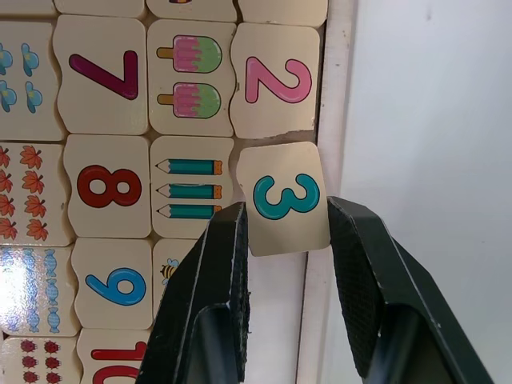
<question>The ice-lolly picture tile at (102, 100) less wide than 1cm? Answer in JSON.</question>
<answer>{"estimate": false}</answer>
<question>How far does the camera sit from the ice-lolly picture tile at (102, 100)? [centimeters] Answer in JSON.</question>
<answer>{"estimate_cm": 9.8}</answer>
